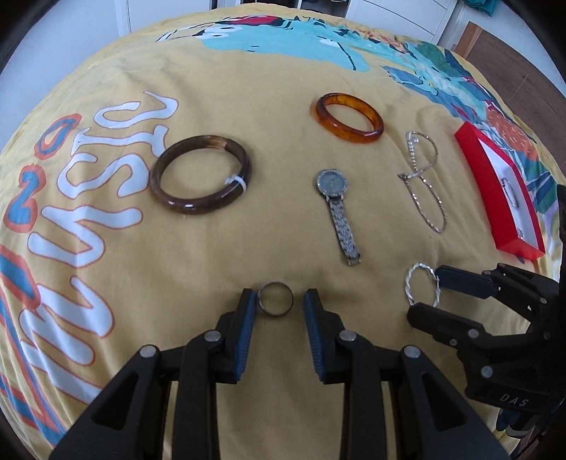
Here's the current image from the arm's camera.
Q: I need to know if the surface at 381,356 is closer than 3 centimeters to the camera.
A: no
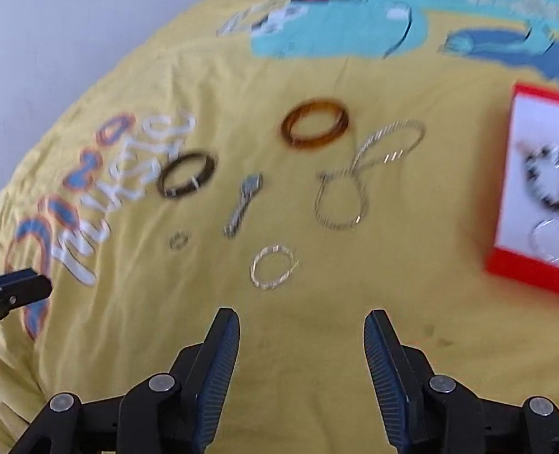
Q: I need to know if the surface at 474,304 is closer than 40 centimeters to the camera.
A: yes
